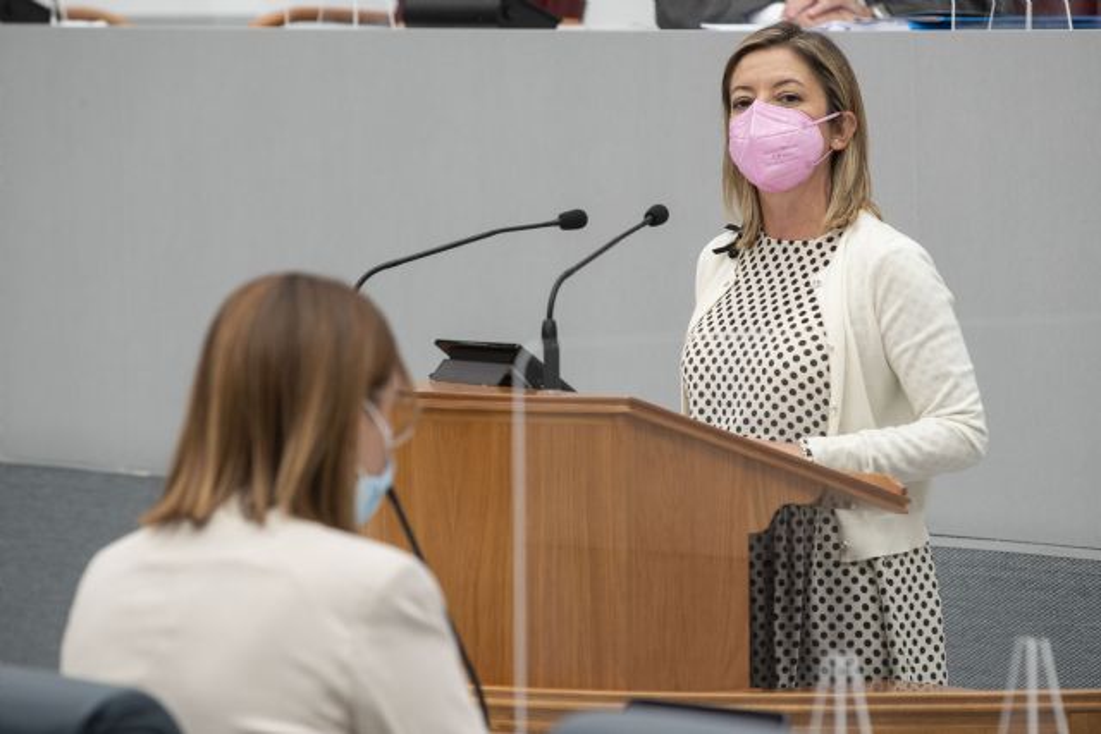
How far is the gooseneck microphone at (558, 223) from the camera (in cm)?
828.5
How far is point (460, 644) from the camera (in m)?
7.508
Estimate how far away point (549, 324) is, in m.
7.895
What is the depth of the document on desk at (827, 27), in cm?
978.3
